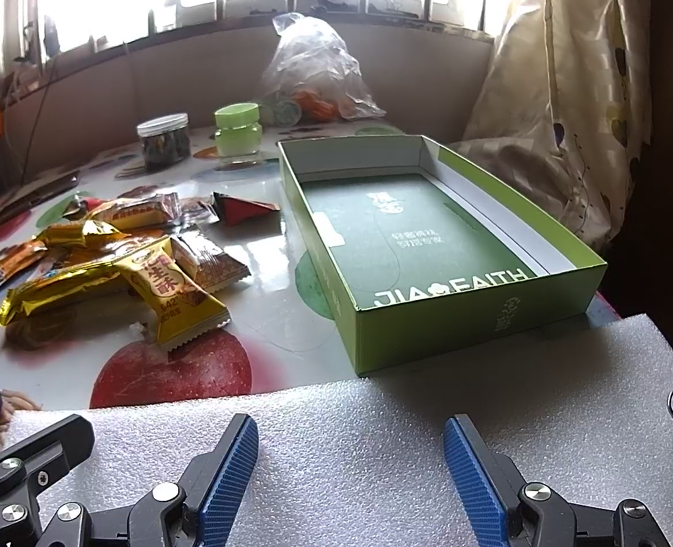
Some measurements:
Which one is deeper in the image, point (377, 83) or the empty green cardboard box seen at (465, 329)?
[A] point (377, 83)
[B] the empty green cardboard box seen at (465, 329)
A
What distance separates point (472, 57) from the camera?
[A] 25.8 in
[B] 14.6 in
A
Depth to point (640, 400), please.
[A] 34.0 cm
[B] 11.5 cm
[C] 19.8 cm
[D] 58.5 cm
B
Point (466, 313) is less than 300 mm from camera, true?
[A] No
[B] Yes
B
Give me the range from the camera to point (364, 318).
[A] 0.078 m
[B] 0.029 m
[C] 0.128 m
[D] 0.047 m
C
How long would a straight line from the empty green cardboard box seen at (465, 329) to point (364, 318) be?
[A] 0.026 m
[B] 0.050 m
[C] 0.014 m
B
